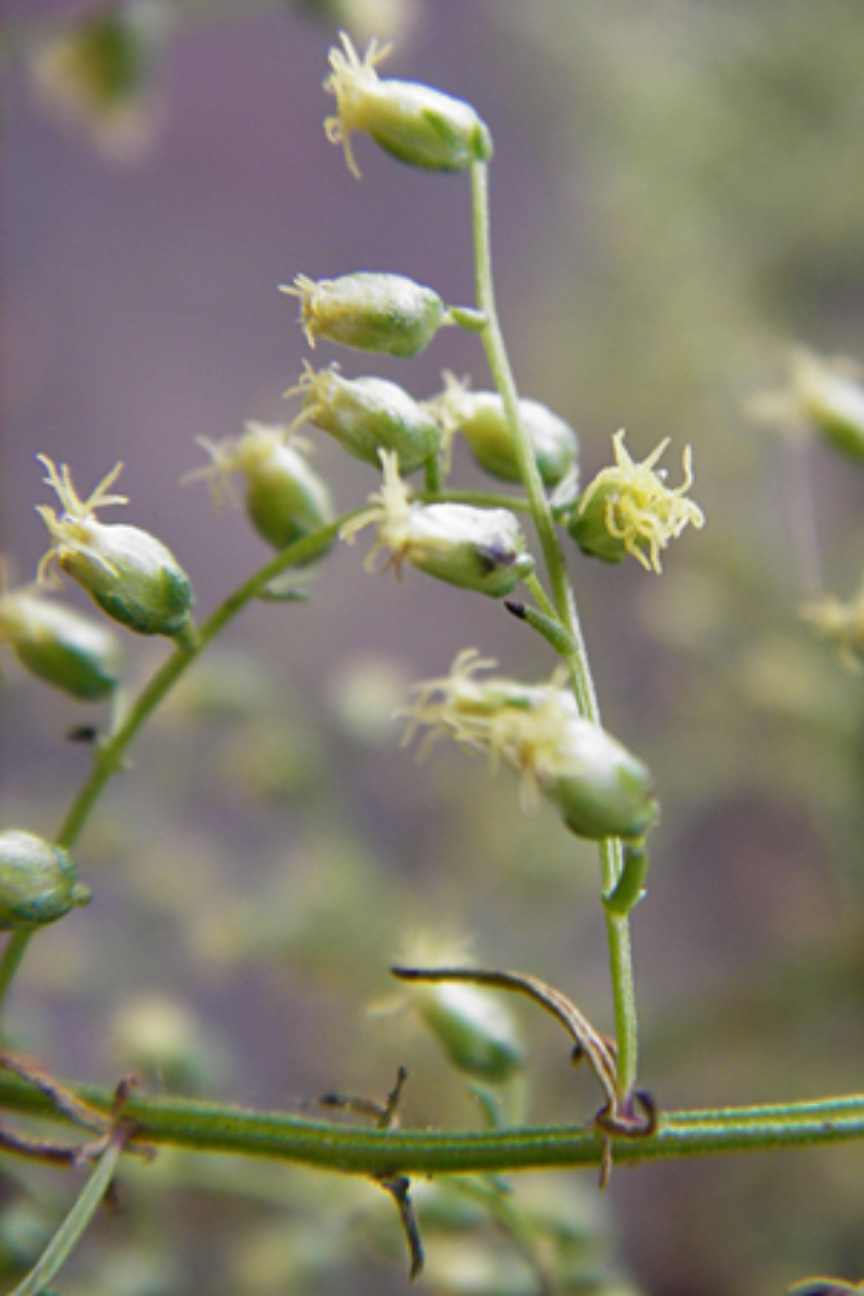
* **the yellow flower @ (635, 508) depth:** 0.045 meters
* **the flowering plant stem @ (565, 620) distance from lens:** 0.045 meters
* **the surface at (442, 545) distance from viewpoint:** 0.043 meters
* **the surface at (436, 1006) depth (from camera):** 0.054 meters
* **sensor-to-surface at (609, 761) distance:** 0.041 meters
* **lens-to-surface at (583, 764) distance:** 0.041 meters
